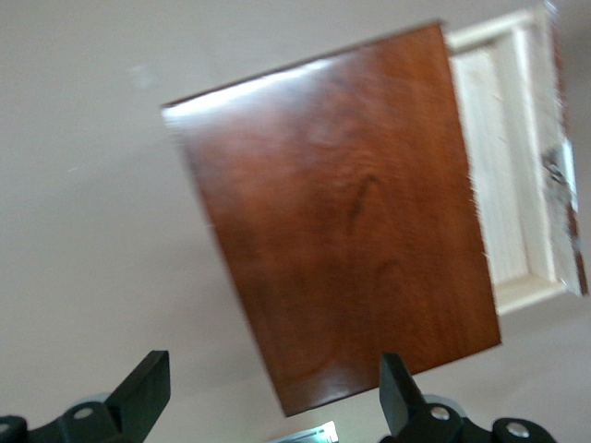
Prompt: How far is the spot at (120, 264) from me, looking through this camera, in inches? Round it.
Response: 22 inches

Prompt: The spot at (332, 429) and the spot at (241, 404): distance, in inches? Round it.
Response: 7 inches

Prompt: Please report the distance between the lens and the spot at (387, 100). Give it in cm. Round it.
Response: 32 centimetres

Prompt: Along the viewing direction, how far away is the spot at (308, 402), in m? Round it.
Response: 0.39 metres

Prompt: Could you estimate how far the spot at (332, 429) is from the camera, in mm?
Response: 658 millimetres

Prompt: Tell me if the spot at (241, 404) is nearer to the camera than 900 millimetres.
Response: yes

